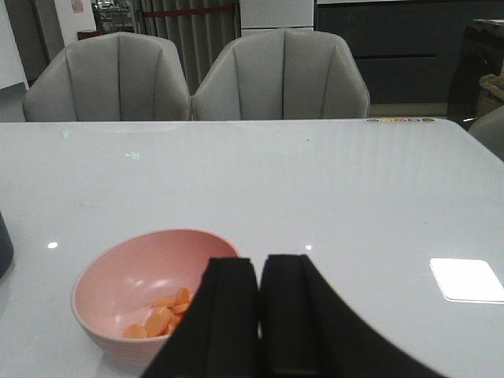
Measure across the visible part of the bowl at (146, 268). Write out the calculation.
Actual size ~ 13.3 cm
Edge pixels: (95, 342), (187, 229)
Size in pixels = sqrt((187 - 95)**2 + (342 - 229)**2) = 146 px
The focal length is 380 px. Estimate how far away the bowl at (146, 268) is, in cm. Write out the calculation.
Distance = focal length * actual size / size in pixels = 380 * 13.3 / 146 = 34.6 cm
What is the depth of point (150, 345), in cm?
26.8
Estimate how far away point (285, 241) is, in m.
0.45
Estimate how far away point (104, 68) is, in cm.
113.5
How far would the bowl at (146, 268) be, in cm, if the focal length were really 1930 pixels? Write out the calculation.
Distance = focal length * actual size / size in pixels = 1930 * 13.3 / 146 = 175.8 cm
